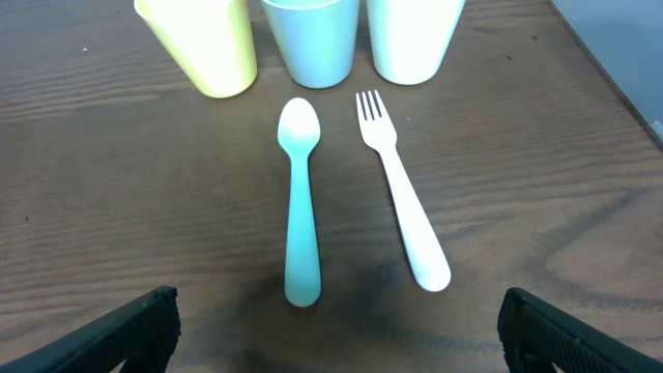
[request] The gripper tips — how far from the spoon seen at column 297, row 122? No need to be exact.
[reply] 19 centimetres.
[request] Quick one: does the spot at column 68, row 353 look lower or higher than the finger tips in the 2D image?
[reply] Lower.
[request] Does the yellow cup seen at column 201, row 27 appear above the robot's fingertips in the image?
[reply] Yes.
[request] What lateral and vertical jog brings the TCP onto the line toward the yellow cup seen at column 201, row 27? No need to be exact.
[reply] 9 centimetres left, 7 centimetres up.
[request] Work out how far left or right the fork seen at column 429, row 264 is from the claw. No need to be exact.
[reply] 6 centimetres right.
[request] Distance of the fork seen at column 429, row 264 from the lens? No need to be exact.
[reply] 20 centimetres.
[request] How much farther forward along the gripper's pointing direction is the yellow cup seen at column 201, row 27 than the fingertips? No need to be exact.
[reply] 18 centimetres.
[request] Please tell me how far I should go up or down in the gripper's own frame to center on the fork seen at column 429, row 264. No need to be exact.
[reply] 6 centimetres down.
